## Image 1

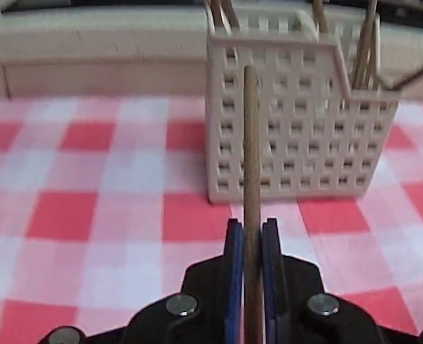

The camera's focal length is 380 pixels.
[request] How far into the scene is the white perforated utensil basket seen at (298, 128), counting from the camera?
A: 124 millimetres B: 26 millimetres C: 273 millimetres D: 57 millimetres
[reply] C: 273 millimetres
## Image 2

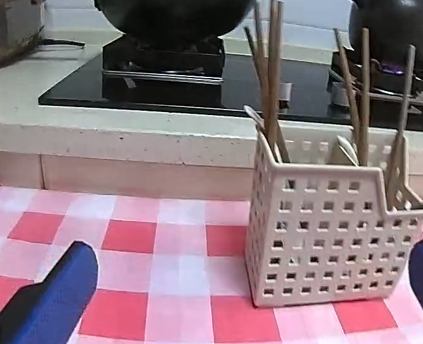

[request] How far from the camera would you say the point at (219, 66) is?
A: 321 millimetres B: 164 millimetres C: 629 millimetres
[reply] C: 629 millimetres
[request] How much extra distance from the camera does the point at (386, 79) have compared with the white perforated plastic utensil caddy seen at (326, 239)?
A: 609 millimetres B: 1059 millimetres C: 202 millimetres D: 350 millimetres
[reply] D: 350 millimetres
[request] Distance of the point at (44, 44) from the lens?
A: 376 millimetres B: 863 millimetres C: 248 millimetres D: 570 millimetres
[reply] B: 863 millimetres
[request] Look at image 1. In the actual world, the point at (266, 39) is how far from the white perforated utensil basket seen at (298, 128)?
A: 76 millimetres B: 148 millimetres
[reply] A: 76 millimetres
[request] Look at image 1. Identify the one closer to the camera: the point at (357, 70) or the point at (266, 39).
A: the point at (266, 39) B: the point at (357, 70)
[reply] A: the point at (266, 39)
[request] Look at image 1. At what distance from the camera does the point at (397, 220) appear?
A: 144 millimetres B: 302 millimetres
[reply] B: 302 millimetres
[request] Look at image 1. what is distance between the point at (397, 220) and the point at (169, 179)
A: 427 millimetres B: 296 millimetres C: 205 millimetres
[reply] C: 205 millimetres
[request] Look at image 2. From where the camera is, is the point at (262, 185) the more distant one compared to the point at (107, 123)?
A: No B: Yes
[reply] A: No
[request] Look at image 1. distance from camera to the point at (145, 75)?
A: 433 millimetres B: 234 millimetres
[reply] A: 433 millimetres
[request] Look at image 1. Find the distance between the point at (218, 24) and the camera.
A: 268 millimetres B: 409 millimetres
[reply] A: 268 millimetres
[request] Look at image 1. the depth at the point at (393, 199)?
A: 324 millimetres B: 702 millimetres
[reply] A: 324 millimetres
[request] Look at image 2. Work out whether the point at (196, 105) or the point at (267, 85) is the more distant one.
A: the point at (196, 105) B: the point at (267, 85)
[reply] A: the point at (196, 105)
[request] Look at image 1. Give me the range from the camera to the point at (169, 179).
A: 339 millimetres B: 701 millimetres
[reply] A: 339 millimetres
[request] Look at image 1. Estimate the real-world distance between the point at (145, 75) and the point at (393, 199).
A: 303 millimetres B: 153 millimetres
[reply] A: 303 millimetres
